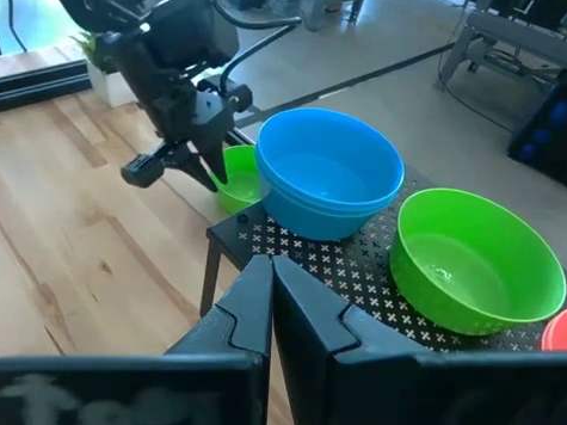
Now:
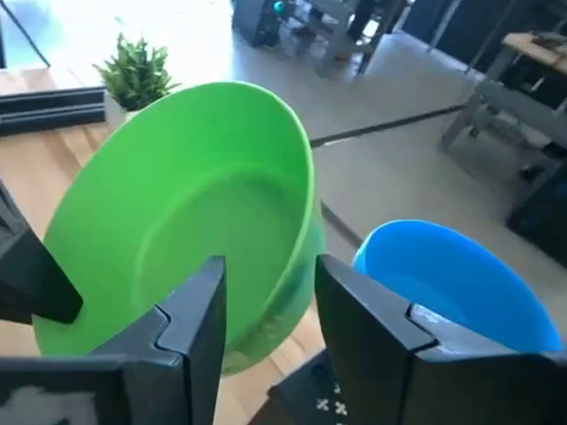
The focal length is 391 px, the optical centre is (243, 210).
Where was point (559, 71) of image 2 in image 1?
out of view
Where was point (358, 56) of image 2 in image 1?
[349, 5]
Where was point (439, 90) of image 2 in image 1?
[436, 28]
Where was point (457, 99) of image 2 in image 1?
[453, 35]
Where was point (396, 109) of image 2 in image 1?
[391, 53]
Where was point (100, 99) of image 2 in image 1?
[85, 70]
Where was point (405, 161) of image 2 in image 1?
[402, 104]
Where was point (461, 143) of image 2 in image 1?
[459, 79]
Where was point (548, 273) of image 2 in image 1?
[551, 196]
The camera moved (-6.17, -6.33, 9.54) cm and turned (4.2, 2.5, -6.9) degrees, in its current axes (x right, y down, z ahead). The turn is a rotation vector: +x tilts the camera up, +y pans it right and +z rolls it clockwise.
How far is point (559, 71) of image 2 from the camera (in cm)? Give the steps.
Match in image 1: out of view, so can't triangulate
Depth ≈ 222.5 cm
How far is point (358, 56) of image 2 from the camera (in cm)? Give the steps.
Match in image 1: (349, 5)
Lens distortion: small
Without the rotation = (349, 5) rotated by (-4.2, -2.5, 6.9) degrees = (349, 55)
Disparity in x = 349 - 358 = -9 px, too small to triangulate
Depth ≈ 360.6 cm
